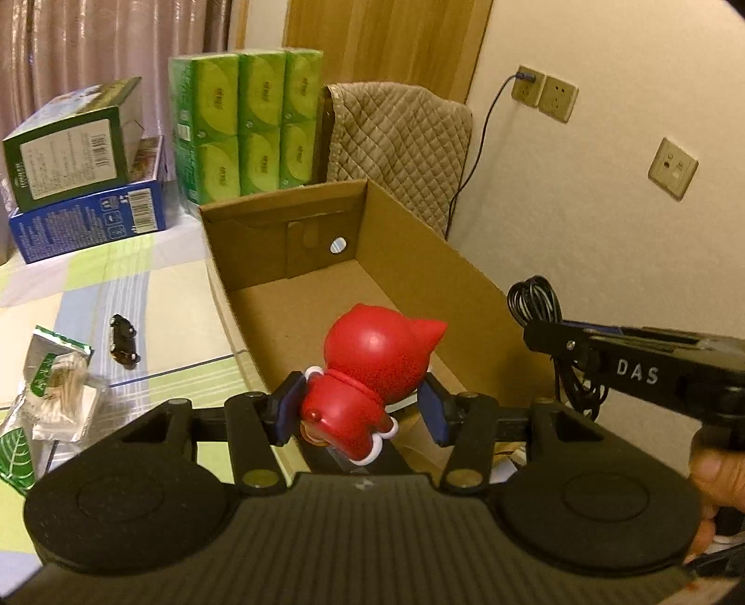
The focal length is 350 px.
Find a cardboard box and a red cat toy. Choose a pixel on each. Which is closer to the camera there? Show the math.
Cardboard box: pixel (280, 286), depth ≈ 44.0 cm
Red cat toy: pixel (376, 352), depth ≈ 13.3 cm
Comparison: 13.3 < 44.0
Closer: red cat toy
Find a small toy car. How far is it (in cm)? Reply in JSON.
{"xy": [122, 349], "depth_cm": 31.0}
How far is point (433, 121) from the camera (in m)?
0.751
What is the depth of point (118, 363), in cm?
31.4
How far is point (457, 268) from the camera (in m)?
0.335
